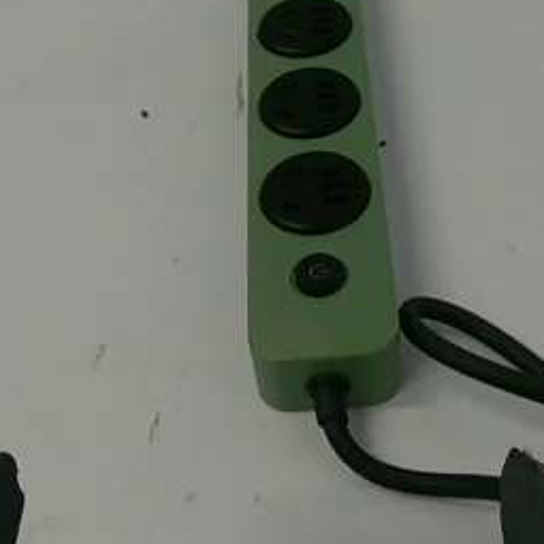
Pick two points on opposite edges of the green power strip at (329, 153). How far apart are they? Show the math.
Physical size ≈ 4.4 cm
Edge pixels: (250, 160), (376, 150)
Size in pixels = √((376 − 250)² + (160 − 150)²) = 126 px
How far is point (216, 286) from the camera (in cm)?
30.0
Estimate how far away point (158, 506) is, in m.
0.256
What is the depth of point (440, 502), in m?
0.247
